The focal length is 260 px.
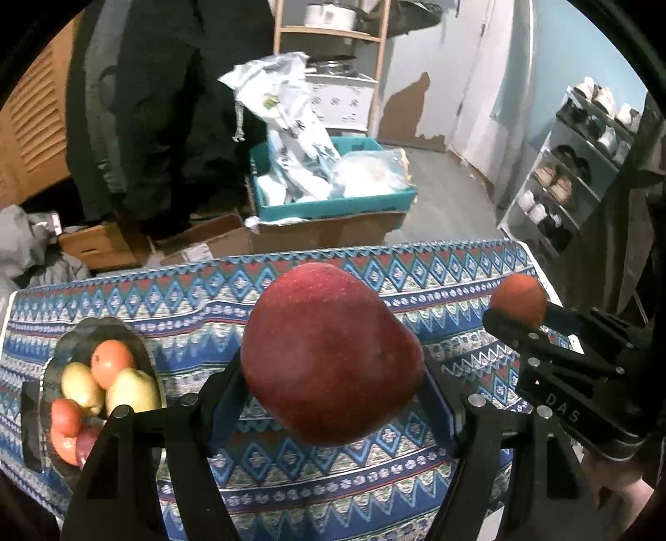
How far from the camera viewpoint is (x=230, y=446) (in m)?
0.19

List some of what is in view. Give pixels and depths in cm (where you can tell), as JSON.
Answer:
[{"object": "shoe rack", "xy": [575, 175]}, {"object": "teal box", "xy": [333, 208], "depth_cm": 49.4}, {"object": "big red apple", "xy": [329, 358], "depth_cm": 7.4}, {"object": "dark fruit bowl", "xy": [140, 346], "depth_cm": 21.6}, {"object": "patterned tablecloth", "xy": [375, 483], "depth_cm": 20.1}]

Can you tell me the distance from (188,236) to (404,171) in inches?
24.30

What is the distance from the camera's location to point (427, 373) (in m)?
0.09

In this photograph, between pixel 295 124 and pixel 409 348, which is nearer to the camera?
pixel 409 348

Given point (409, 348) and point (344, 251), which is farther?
point (344, 251)

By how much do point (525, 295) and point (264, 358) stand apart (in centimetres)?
16.3

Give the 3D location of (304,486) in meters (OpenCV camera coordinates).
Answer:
(-0.026, 0.201, 0.189)

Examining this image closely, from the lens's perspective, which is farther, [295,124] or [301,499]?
[295,124]

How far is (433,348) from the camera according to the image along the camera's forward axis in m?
0.31

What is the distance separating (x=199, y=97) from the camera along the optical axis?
1.248 feet

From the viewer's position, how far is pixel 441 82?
1173 millimetres

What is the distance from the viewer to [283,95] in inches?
17.10

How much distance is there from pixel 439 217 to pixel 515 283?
1.09 meters

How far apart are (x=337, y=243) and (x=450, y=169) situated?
1.34 metres

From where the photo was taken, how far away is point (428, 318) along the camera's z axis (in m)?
0.34

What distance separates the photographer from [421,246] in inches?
15.19

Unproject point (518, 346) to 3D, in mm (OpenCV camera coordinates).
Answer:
(110, 39, 118)
